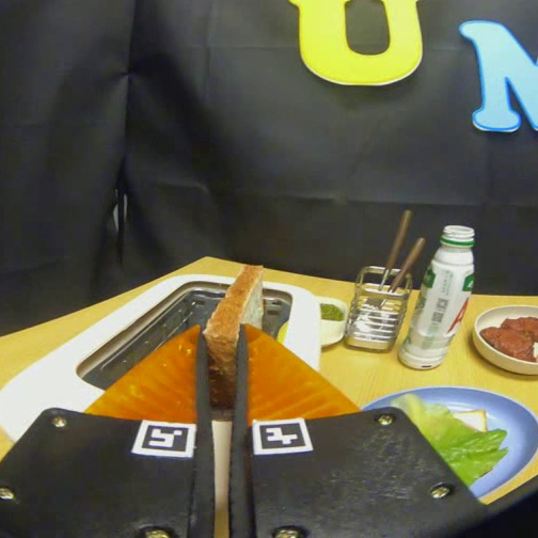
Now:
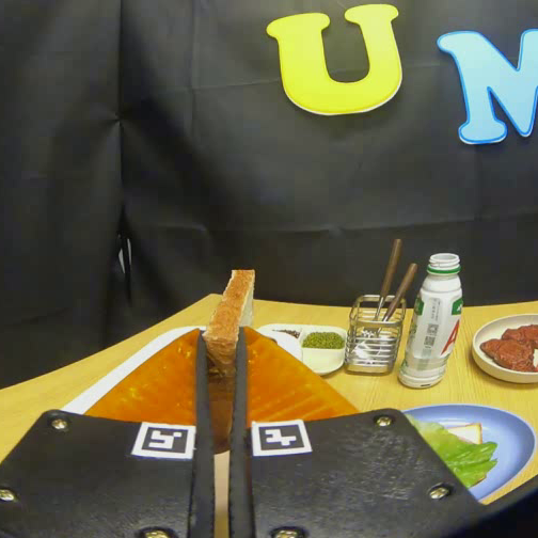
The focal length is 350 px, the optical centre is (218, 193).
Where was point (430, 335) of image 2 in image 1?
[439, 311]
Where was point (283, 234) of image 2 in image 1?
[286, 200]
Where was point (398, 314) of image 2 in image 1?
[402, 291]
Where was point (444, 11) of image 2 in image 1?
[470, 0]
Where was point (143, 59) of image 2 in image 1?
[160, 16]
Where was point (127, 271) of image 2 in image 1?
[121, 228]
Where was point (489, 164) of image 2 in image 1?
[500, 153]
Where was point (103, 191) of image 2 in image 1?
[104, 145]
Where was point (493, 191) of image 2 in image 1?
[501, 179]
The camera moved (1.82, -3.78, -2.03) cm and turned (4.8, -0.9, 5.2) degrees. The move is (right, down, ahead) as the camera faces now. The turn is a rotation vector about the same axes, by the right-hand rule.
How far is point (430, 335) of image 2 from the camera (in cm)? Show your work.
Same point in image 1: (439, 311)
Lens distortion: too large to triangulate
Estimated depth: about 32.0 cm
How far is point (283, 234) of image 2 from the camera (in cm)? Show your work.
Same point in image 1: (286, 200)
Lens distortion: too large to triangulate
Estimated depth: about 77.6 cm
